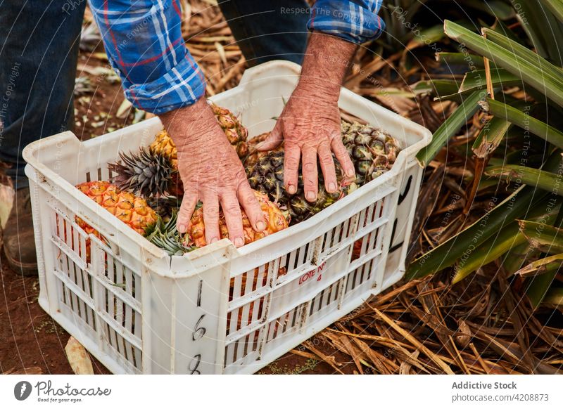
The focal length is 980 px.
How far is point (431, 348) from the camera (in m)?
1.73
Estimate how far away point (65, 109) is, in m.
1.85
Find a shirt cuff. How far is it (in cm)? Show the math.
Position in the image: (169, 88)
Opposite edges: (130, 101), (204, 76)
Size in the image = √((204 − 130)² + (101 − 76)²) = 78 px
True size ≈ 11.3 cm
Distance from the camera = focal length × true size ÷ size in the image = 980 × 11.3 ÷ 78 = 142.0 cm
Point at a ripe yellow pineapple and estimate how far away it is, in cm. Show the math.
Position in the image: (165, 160)
Opposite edges: (115, 184), (243, 126)
Size in the image = √((243 − 115)² + (184 − 126)²) = 141 px
True size ≈ 23.2 cm
Distance from the camera = focal length × true size ÷ size in the image = 980 × 23.2 ÷ 141 = 161.2 cm
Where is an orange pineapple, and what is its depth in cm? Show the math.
Position in the image: (116, 207)
Opposite edges: (77, 187), (155, 219)
Size in the image = √((155 − 77)² + (219 − 187)²) = 84 px
True size ≈ 13.4 cm
Distance from the camera = focal length × true size ÷ size in the image = 980 × 13.4 ÷ 84 = 156.3 cm
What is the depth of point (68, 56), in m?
1.81
